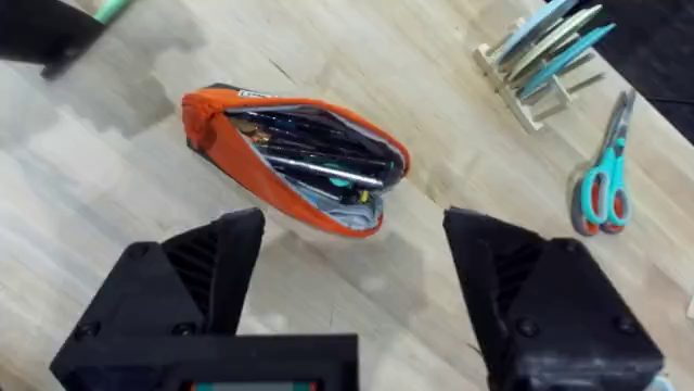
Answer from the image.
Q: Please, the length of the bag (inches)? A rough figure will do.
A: 8 inches
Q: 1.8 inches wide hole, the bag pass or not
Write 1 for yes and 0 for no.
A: 0
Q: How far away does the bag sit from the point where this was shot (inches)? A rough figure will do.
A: 14 inches
